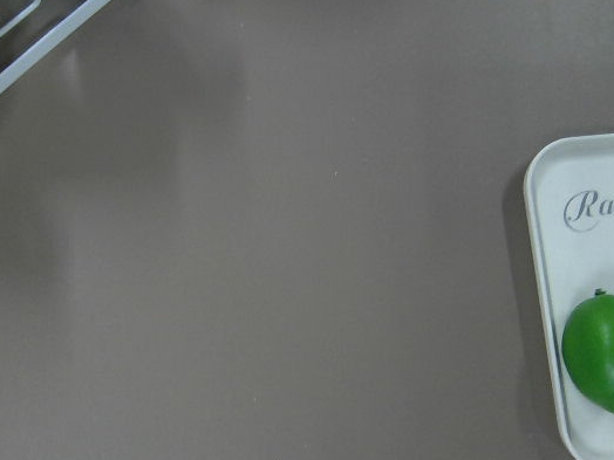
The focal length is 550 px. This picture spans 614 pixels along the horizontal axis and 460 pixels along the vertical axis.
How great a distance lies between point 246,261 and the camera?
14.03 inches

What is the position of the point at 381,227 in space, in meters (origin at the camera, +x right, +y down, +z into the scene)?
(0.050, -0.001, 0.368)

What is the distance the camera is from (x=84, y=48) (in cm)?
36.8

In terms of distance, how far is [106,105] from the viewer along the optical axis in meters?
0.363

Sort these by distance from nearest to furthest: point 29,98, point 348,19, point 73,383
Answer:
point 73,383 → point 29,98 → point 348,19

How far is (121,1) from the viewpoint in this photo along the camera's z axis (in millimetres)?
374

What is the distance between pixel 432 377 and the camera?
0.356m

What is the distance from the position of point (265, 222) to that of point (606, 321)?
21.7 centimetres

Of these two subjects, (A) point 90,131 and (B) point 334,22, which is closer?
(A) point 90,131

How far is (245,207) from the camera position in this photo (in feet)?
1.186

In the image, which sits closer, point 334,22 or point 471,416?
point 471,416

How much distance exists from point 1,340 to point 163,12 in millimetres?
243

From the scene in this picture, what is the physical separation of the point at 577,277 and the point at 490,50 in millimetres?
168

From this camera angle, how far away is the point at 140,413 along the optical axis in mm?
336

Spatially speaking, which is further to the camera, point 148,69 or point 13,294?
point 148,69

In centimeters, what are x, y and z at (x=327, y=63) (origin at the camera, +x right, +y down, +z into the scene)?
(1.4, -11.4, 38.1)

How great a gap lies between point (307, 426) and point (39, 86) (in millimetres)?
287

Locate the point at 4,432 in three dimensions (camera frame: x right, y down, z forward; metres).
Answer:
(-0.189, 0.127, 0.327)

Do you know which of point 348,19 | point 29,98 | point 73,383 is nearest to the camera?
point 73,383

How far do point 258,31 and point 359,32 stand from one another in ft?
0.229

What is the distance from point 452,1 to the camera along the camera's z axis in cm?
39.6

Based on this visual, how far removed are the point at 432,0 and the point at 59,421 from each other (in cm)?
37.8

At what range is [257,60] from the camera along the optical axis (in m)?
0.377
